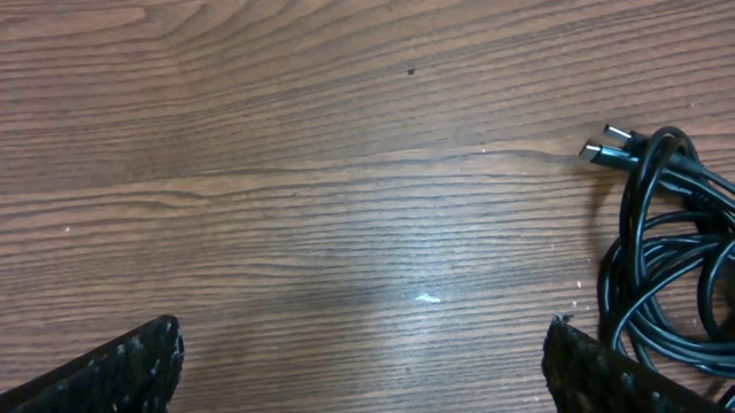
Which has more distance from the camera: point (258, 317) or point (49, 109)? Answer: point (49, 109)
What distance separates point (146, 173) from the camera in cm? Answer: 21.0
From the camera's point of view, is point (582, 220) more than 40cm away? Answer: No
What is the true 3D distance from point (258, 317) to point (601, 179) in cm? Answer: 20.3
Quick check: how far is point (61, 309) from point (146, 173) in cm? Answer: 8.0
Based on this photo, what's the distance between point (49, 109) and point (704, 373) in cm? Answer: 38.5
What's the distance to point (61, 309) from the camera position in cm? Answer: 18.9
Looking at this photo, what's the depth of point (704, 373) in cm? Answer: 18.3
